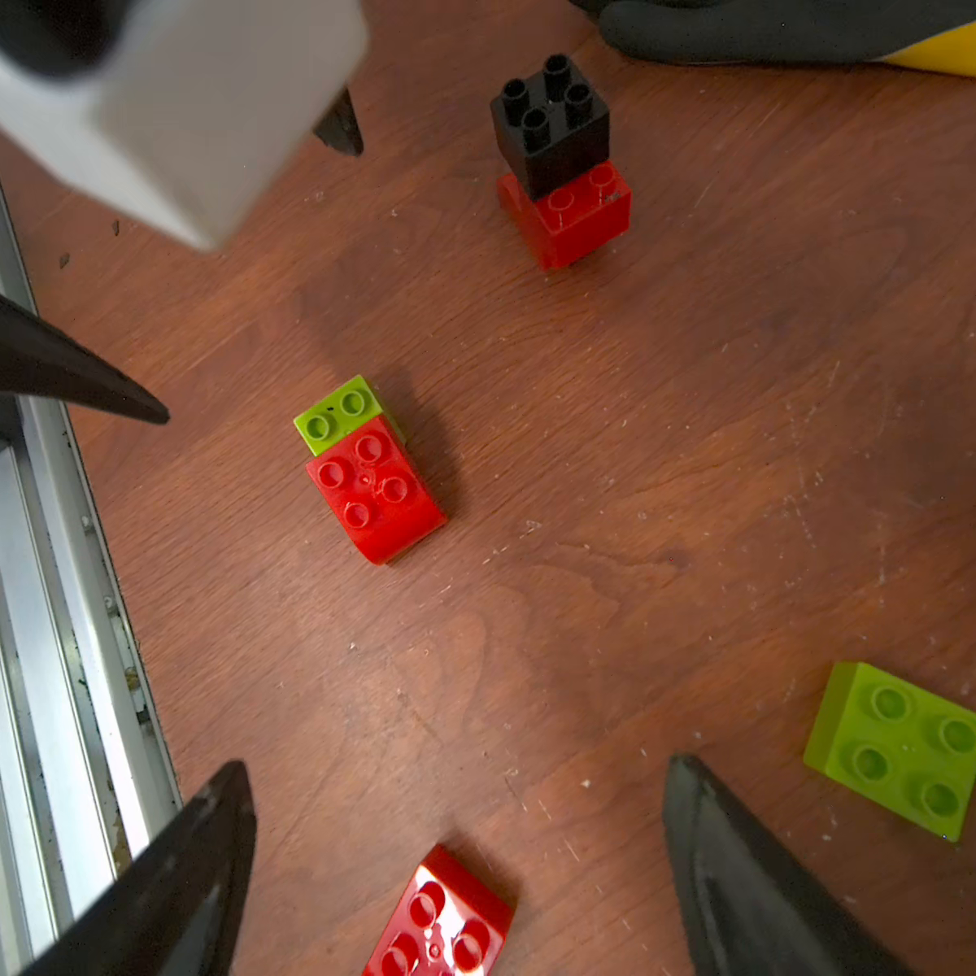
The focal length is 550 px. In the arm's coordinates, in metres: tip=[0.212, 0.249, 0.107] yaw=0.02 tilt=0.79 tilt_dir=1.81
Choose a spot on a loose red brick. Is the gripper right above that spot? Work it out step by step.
Loose red brick: at (443, 917)
Going straight down, the gripper lands at: (528, 727)
Error right in the image ≈ -0.024 m
Error up in the image ≈ -0.049 m
Image right, in the arm's axes = (cos(yaw), sin(yaw)) = (cos(0.02), sin(0.02)) = (1.000, 0.020)
Image up, in the arm's axes = (-sin(yaw), cos(yaw)) = (-0.020, 1.000)
Move = error right × image right + error up × image up = -0.024 × (1.000, 0.020) + (-0.049) × (-0.020, 1.000) = (-0.023, -0.049) m
New position = tip + move = (0.212, 0.249) + (-0.023, -0.049) = (0.189, 0.200) m
Distance to move = √((-0.023)² + (-0.049)²) = 0.054 m
Lined up (within 0.02 m)? 0.054 ≥ 0.02, so no
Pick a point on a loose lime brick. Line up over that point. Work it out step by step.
Loose lime brick: at (899, 747)
Going straight down, the gripper lands at: (528, 727)
Error right in the image ≈ 0.103 m
Error up in the image ≈ 0.000 m
Image right, in the arm's axes = (cos(yaw), sin(yaw)) = (cos(0.02), sin(0.02)) = (1.000, 0.020)
Image up, in the arm's axes = (-sin(yaw), cos(yaw)) = (-0.020, 1.000)
Move = error right × image right + error up × image up = 0.103 × (1.000, 0.020) + 0.000 × (-0.020, 1.000) = (0.103, 0.002) m
New position = tip + move = (0.212, 0.249) + (0.103, 0.002) = (0.315, 0.251) m
Distance to move = √(0.103² + 0.002²) = 0.103 m
Already lined up (within 0.02 m)? 0.103 ≥ 0.02, so no
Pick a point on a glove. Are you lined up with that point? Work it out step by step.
Glove: at (892, 33)
Going straight down, the gripper lands at: (528, 727)
Error right in the image ≈ 0.147 m
Error up in the image ≈ 0.232 m
Image right, in the arm's axes = (cos(yaw), sin(yaw)) = (cos(0.02), sin(0.02)) = (1.000, 0.020)
Image up, in the arm's axes = (-sin(yaw), cos(yaw)) = (-0.020, 1.000)
Move = error right × image right + error up × image up = 0.147 × (1.000, 0.020) + 0.232 × (-0.020, 1.000) = (0.142, 0.235) m
New position = tip + move = (0.212, 0.249) + (0.142, 0.235) = (0.354, 0.484) m
Distance to move = √(0.142² + 0.235²) = 0.275 m
Lined up (within 0.02 m)? 0.275 ≥ 0.02, so no
